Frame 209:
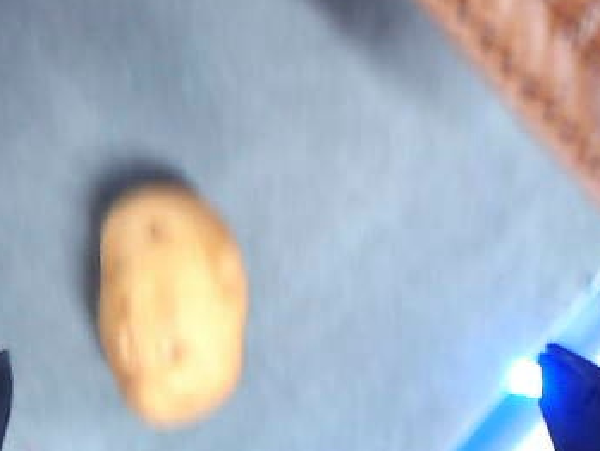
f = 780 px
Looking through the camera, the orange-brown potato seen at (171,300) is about 28.9 cm away.
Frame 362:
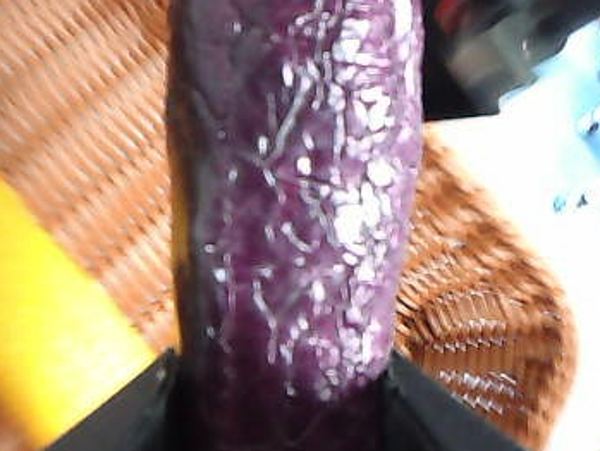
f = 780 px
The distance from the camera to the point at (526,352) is 32.2 cm.
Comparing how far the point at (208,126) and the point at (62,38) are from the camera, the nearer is the point at (208,126).
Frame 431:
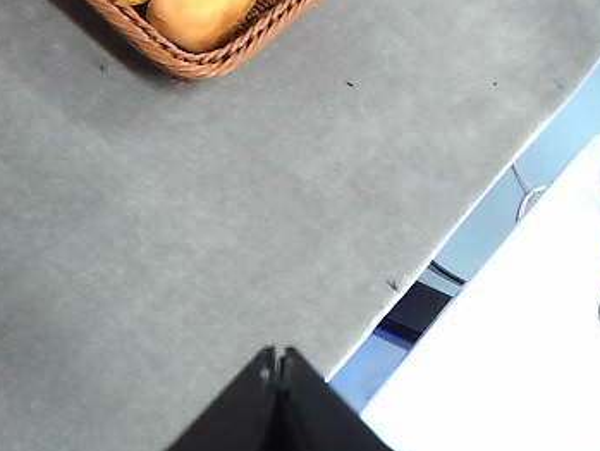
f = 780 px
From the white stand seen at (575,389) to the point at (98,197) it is 34.1 cm.
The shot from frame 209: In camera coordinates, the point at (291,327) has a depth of 36.1 cm.
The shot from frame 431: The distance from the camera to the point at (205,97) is 54.7 cm.
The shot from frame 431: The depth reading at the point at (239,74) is 56.3 cm.
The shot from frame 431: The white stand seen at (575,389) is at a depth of 53.4 cm.
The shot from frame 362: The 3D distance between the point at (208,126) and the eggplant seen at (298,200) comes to 1.5 cm.
